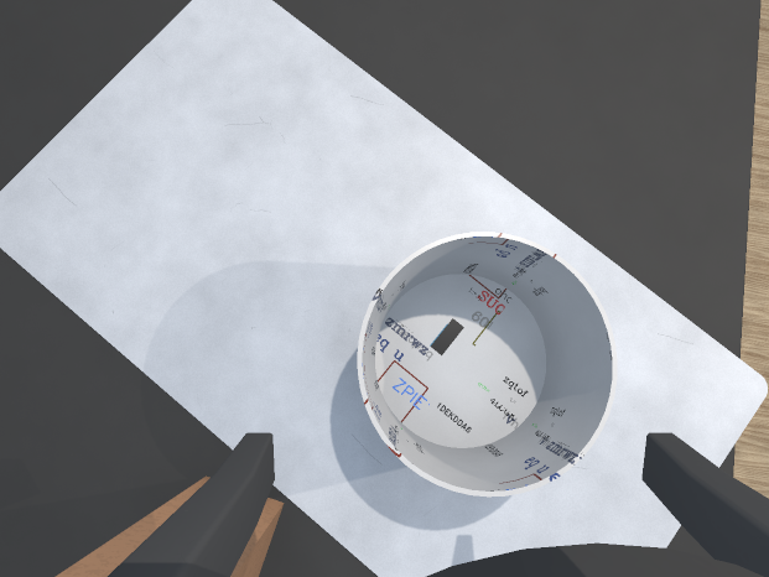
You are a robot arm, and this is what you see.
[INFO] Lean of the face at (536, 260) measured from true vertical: 3 degrees
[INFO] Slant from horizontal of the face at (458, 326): 0 degrees
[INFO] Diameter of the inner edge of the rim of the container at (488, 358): 105 millimeters
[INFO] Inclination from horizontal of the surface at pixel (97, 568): 90 degrees
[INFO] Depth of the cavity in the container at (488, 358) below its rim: 72 millimeters
